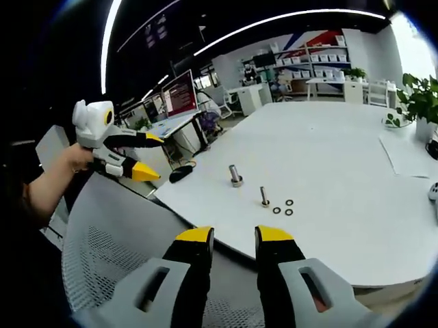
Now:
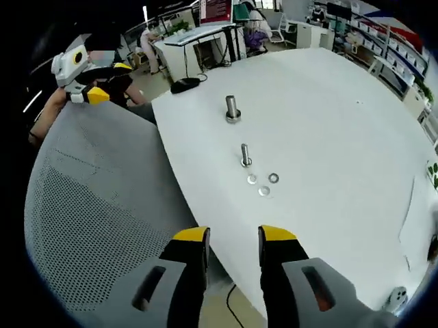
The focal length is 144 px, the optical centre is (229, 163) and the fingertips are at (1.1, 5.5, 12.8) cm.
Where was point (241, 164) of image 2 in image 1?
[262, 206]
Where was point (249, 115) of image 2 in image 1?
[248, 177]
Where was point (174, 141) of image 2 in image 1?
[197, 213]
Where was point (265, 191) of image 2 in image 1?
[290, 212]
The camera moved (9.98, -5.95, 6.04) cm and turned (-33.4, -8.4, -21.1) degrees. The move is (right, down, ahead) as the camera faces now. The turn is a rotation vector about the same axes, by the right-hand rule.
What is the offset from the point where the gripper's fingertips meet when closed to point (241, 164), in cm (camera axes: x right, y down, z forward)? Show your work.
Match in image 1: (262, 206)
Lens distortion: small
Corrected for the turn = (262, 206) rotated by (33.4, 8.4, 21.1) degrees = (282, 135)
Parallax in x = 282 - 241 = 41 px
Pixels from centre = 282 - 229 = 53 px
Depth = (focal length * move right - pixels from centre * move ahead) / parallax = (144 * 9.98 - 53 * 6.04) / 41 = (1437.12 - 320.12) / 41 = 1117 / 41 = 27.2 cm
Right of the camera = (x - centre x) * depth / focal length = (241 - 229) * 27.2 / 144 = 2.3 cm
Down from the camera = (y - centre y) * depth / focal length = (164 - 163) * 27.2 / 144 = 0.2 cm
Offset = (right, down, depth) - fingertips = (2.3, 0.2, 27.2) - (1.1, 5.5, 12.8) = (1.2, -5.3, 14.4) cm
Is that point where the fingertips would close? no
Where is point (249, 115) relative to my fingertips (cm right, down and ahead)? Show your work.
Match in image 1: (248, 177)
Lens distortion: small
Corrected for the turn = (248, 177) rotated by (33.4, 8.4, 21.1) degrees = (283, 100)
Parallax in x = 283 - 249 = 34 px
Pixels from centre = 283 - 229 = 54 px
Depth = (focal length * move right - pixels from centre * move ahead) / parallax = (144 * 9.98 - 54 * 6.04) / 34 = (1437.12 - 326.16) / 34 = 1110.96 / 34 = 32.7 cm
Right of the camera ≈ 4.8 cm
Down from the camera ≈ -11.4 cm
Offset = (right, down, depth) - fingertips = (4.8, -11.4, 32.7) - (1.1, 5.5, 12.8) = (3.7, -16.9, 19.9) cm
Is that point where the fingertips would close? no
